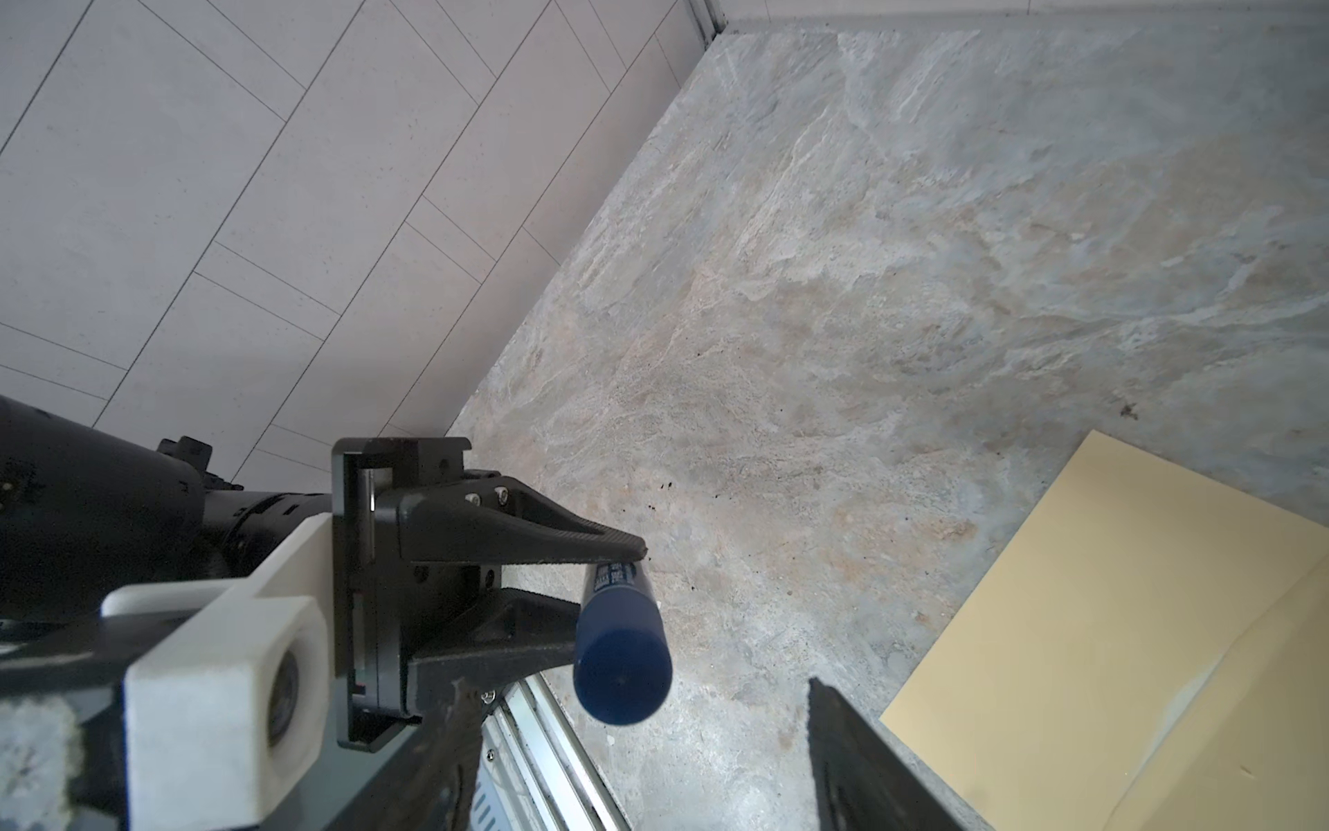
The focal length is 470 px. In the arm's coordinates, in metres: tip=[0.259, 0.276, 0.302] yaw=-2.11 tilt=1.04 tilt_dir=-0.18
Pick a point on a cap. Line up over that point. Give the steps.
Cap: at (621, 656)
Going straight down, the gripper lands at: (854, 703)
Error right in the image: about -0.012 m
Error up in the image: about 0.013 m
Image right, in the arm's axes = (cos(yaw), sin(yaw)) = (cos(-2.11), sin(-2.11)) = (-0.513, -0.858)
Image up, in the arm's axes = (-sin(yaw), cos(yaw)) = (0.858, -0.513)
Move = error right * image right + error up * image up = -0.012 * (-0.513, -0.858) + 0.013 * (0.858, -0.513) = (0.017, 0.004) m
Goal = tip + move = (0.259, 0.276) + (0.017, 0.004) = (0.276, 0.280) m
Length of the move = sqrt(0.017^2 + 0.004^2) = 0.017 m
Already lined up (within 0.02 m)? 0.017 < 0.02, so yes
